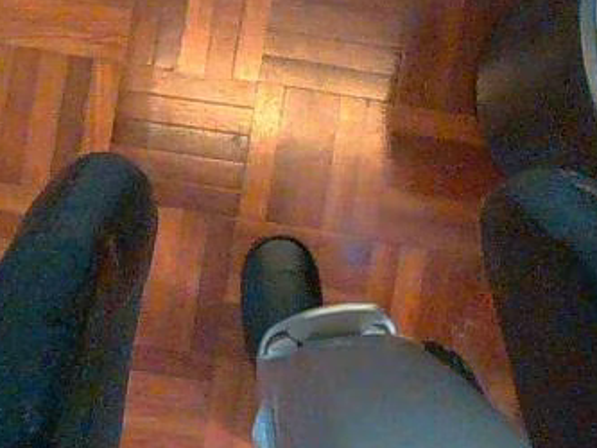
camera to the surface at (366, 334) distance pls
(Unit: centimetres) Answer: 34.4 cm
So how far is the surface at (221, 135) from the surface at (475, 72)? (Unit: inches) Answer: 9.2 in
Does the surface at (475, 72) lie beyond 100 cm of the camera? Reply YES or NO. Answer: NO
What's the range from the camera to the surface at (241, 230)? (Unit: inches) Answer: 25.7 in
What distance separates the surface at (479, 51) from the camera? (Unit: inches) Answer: 25.6 in
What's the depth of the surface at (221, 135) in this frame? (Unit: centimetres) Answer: 64.7 cm
